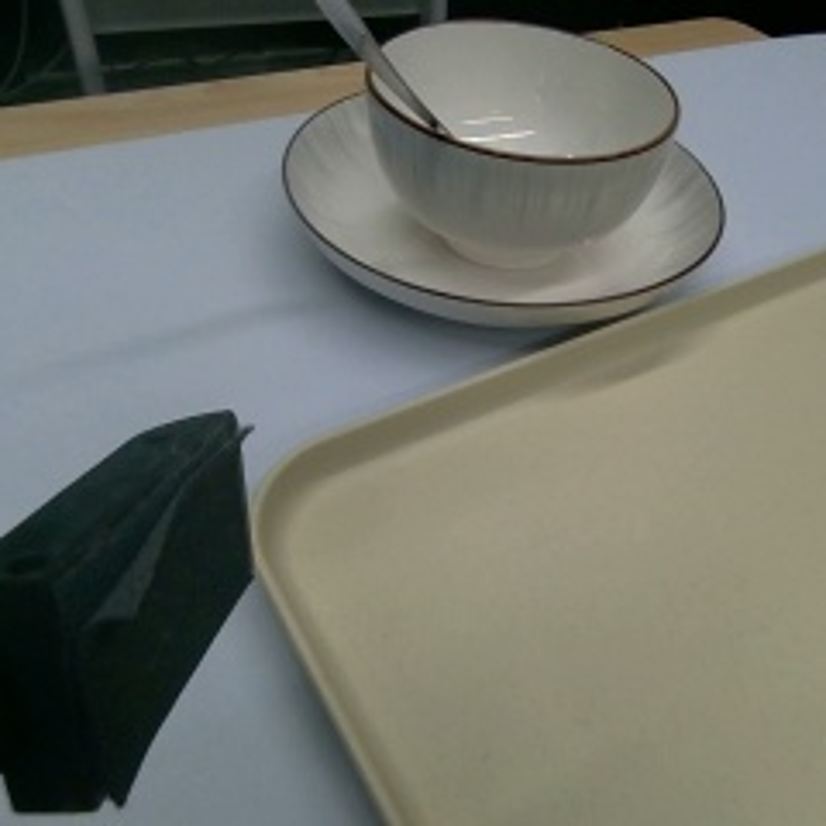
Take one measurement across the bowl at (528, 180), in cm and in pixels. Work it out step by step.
True span: about 10.2 cm
Opposite edges: (368, 96), (649, 190)
Span in the image = sqrt((649 - 368)^2 + (190 - 96)^2) = 296 px
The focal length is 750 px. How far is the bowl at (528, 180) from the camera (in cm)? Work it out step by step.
Distance = focal length * true span / span in the image = 750 * 10.2 / 296 = 25.8 cm
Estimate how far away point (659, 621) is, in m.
0.20
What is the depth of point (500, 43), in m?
0.31
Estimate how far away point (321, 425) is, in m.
0.24
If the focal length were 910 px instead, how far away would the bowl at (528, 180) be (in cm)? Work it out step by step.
Distance = focal length * true span / span in the image = 910 * 10.2 / 296 = 31.4 cm
